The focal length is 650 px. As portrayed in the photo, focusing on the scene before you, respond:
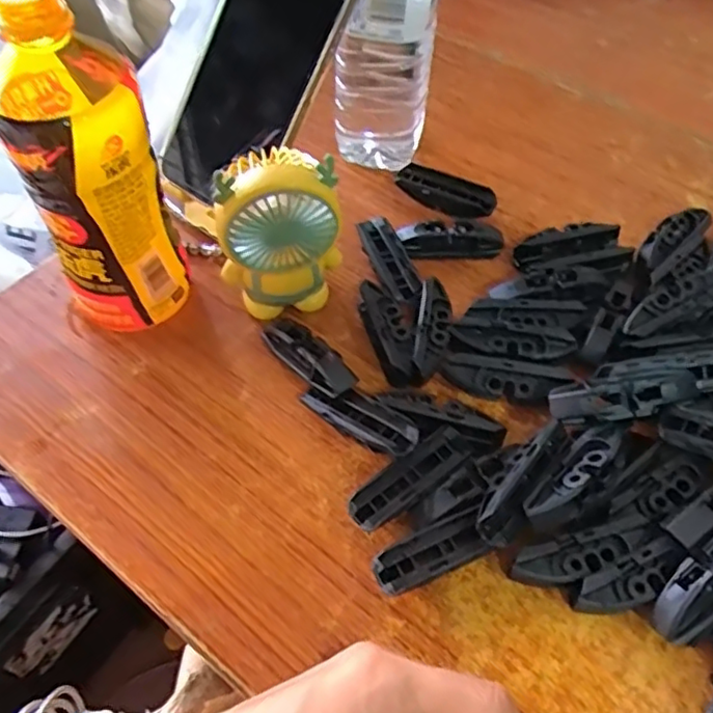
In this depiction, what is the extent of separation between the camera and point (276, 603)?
314 millimetres

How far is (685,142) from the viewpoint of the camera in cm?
51.8

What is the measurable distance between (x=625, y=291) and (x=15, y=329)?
37.8 centimetres

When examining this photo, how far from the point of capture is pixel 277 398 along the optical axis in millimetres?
379

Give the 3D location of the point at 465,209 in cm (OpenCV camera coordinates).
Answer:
(7.5, -10.1, 45.0)

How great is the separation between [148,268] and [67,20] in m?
0.132

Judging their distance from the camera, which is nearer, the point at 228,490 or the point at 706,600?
the point at 706,600

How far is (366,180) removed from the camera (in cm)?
49.0

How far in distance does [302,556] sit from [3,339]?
232 mm

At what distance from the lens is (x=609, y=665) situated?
0.983 feet

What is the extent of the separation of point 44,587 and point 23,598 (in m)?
0.020

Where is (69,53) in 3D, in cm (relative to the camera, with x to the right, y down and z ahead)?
(-14.1, -14.8, 31.7)

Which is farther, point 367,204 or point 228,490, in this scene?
point 367,204

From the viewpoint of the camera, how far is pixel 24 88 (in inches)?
13.13

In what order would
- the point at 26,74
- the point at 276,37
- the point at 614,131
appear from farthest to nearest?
1. the point at 614,131
2. the point at 276,37
3. the point at 26,74

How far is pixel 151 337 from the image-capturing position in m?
0.401

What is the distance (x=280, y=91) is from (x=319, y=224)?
0.094m

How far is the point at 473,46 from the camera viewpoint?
0.582 metres

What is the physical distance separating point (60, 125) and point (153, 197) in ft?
0.223

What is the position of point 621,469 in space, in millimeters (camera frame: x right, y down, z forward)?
(130, 55, 323)

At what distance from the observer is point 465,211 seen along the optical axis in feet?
1.477

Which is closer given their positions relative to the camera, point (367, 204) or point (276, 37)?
point (276, 37)

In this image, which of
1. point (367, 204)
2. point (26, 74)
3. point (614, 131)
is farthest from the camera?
point (614, 131)
